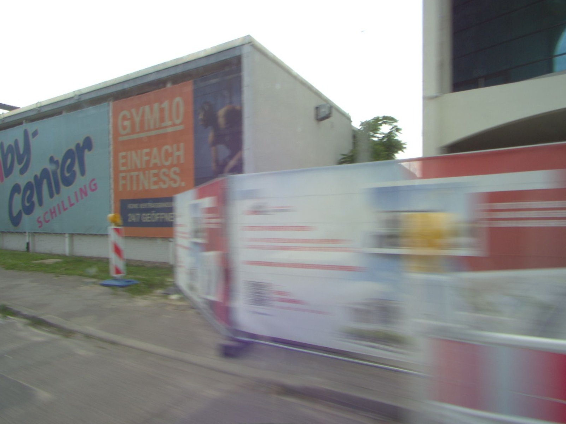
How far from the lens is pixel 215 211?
4391 millimetres

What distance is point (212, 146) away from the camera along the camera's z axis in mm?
13210

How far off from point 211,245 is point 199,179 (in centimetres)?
933

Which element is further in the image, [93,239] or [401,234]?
[93,239]

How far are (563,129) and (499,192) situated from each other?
12.3 metres

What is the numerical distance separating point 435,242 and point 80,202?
62.0 feet

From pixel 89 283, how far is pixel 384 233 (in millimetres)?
6928

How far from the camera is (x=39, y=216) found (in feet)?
61.4

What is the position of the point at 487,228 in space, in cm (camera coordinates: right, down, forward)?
(159, 12, 279)

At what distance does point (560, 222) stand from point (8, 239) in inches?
1054

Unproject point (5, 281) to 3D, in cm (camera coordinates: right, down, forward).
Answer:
(-640, 154, 766)

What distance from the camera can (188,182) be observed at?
13658 mm

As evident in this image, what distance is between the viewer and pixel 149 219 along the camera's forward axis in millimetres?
14757

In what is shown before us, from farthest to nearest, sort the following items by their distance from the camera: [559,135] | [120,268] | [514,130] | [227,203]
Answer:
[559,135]
[514,130]
[120,268]
[227,203]

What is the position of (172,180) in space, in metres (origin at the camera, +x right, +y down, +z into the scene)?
(-4.54, -1.26, 14.06)

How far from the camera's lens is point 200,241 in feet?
17.0

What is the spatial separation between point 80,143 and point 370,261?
58.8ft

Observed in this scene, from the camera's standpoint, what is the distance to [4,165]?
67.2 ft

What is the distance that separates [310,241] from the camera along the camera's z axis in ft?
11.5

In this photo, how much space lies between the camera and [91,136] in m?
16.6

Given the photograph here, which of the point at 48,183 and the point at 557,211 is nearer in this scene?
the point at 557,211

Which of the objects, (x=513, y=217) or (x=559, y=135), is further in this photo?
(x=559, y=135)

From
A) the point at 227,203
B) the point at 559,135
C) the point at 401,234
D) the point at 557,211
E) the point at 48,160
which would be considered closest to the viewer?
the point at 557,211
